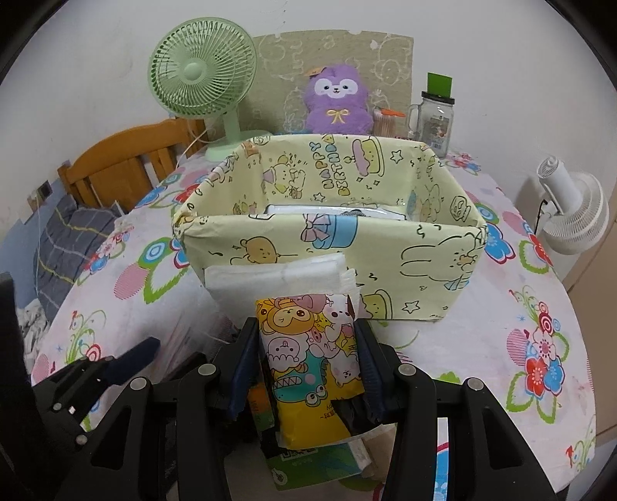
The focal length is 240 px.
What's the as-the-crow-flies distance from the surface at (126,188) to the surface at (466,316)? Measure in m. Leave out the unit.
1.07
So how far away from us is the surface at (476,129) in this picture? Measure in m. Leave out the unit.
0.45
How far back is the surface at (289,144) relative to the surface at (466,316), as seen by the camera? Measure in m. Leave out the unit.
0.05
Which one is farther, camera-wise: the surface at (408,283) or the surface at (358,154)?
surface at (358,154)
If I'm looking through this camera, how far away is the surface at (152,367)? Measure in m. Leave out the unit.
0.16
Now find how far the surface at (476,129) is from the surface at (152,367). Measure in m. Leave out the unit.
0.81
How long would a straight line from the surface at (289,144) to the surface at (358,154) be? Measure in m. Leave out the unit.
0.07
